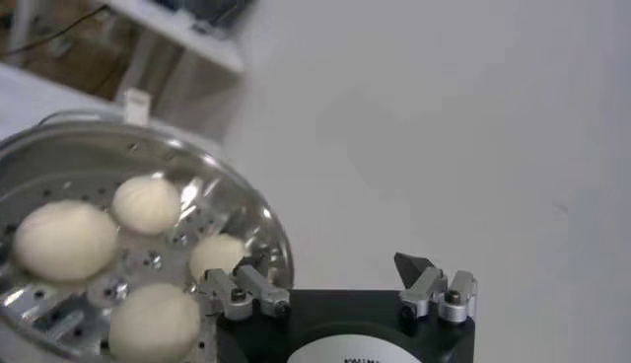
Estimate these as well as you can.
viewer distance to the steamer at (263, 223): 18.1in
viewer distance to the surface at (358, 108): 26.6in
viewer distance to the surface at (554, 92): 17.2in
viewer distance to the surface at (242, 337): 5.3in
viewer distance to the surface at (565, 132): 16.6in
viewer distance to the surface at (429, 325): 5.6in
